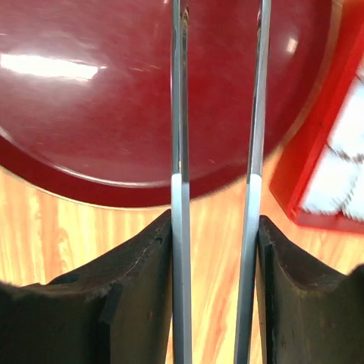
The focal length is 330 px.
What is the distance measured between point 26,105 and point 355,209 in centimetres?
32.3

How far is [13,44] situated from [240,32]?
0.552 feet

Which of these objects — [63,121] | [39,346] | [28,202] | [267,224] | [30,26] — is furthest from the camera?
[28,202]

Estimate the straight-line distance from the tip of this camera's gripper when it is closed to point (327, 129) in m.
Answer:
0.15

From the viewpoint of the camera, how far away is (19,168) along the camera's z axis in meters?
0.28

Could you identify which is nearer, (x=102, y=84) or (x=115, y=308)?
(x=115, y=308)

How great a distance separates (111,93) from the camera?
0.27 meters

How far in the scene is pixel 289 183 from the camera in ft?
0.94

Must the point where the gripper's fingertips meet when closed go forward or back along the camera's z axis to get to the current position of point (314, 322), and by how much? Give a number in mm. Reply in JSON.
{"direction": "back", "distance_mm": 99}

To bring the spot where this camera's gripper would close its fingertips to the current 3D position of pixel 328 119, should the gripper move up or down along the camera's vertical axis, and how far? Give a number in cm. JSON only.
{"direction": "up", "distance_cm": 6.7}

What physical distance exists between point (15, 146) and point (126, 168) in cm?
8.8

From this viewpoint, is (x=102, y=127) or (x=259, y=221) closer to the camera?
(x=259, y=221)

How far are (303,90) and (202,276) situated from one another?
0.23 m

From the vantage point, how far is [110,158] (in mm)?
298

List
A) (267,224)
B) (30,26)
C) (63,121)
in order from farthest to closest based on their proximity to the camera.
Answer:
(63,121), (30,26), (267,224)

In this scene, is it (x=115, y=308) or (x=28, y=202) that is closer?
(x=115, y=308)

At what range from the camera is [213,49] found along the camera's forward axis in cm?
26.2

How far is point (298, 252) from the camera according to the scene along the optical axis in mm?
93

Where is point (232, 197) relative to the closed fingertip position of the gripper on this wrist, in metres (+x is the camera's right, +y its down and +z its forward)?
(0.036, -0.001, 0.184)

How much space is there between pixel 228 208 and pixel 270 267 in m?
0.26

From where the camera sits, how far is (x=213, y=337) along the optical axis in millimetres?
427

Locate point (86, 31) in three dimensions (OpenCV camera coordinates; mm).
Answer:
(-69, -111, 250)

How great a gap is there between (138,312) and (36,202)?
26.1 centimetres

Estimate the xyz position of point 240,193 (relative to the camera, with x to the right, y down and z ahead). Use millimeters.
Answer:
(61, 12, 331)

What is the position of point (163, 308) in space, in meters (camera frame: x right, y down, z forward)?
(-0.006, 0.043, 0.112)

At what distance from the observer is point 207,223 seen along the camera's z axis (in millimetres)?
343

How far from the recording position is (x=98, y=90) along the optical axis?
0.27 meters
